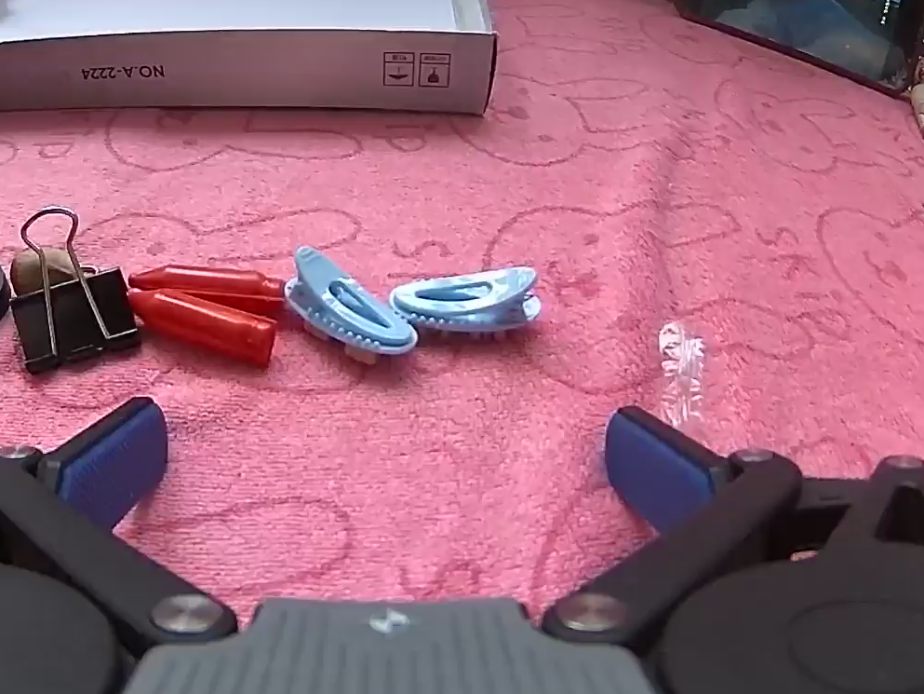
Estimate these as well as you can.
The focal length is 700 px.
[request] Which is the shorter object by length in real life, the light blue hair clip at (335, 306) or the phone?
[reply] The light blue hair clip
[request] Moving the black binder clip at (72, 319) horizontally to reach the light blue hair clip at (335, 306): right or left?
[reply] Right
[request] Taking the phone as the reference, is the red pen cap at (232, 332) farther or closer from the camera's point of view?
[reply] Closer
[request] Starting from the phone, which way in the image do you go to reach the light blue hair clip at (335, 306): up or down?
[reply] Down
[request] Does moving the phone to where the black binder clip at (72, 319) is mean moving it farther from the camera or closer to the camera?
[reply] Closer
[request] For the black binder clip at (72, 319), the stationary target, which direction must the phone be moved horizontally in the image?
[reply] Left
